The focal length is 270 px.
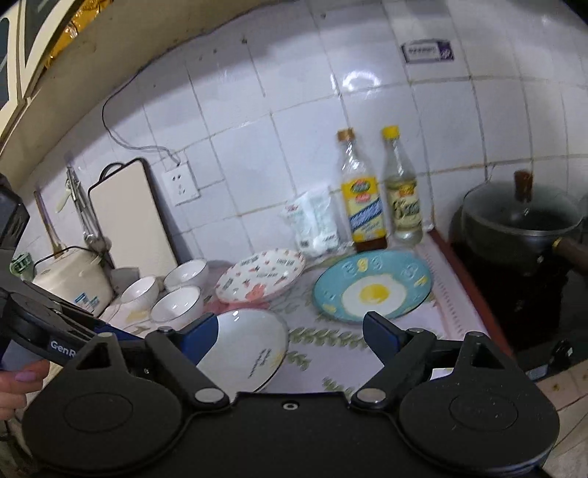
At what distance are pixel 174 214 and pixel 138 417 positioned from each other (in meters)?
0.71

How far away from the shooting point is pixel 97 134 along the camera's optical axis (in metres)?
0.59

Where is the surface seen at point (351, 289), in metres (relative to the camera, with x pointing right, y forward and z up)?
(0.110, 0.476, -0.060)

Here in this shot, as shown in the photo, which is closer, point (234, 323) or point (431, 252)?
point (234, 323)

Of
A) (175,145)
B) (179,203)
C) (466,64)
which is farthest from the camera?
(179,203)

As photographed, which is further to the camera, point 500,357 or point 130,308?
point 130,308

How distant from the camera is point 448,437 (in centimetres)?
3.9

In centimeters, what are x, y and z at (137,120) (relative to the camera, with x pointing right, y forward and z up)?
(-38.9, 56.4, 34.7)

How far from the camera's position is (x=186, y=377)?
64 millimetres

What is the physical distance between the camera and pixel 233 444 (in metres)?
0.04

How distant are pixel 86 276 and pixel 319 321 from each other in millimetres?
709

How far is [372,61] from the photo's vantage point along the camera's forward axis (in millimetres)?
433

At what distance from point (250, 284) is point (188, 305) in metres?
0.14

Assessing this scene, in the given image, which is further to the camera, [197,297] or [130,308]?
[130,308]

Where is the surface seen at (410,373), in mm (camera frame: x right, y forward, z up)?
(34, 66, -33)

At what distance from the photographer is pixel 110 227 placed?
70.1cm

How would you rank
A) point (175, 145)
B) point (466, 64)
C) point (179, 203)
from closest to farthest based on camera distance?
point (466, 64), point (175, 145), point (179, 203)

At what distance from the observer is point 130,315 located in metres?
0.65

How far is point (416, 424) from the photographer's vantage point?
0.04 meters

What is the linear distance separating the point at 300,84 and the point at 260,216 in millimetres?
320

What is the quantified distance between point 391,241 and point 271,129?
1.167 feet

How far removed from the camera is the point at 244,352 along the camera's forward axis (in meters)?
0.41

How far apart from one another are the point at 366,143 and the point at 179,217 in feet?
1.64
